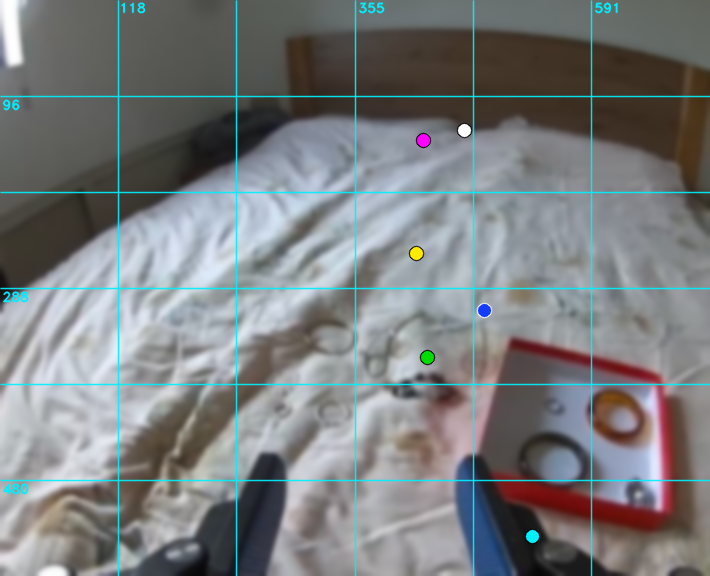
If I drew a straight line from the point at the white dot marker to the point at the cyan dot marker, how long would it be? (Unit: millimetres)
1908 millimetres
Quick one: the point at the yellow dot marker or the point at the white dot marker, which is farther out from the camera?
the point at the white dot marker
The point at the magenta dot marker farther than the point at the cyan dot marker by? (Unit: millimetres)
1425 millimetres
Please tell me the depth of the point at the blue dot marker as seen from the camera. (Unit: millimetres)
669 millimetres
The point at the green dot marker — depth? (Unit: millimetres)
568 millimetres
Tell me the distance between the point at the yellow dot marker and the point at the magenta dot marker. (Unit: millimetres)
817 millimetres
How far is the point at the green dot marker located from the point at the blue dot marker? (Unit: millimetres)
156 millimetres
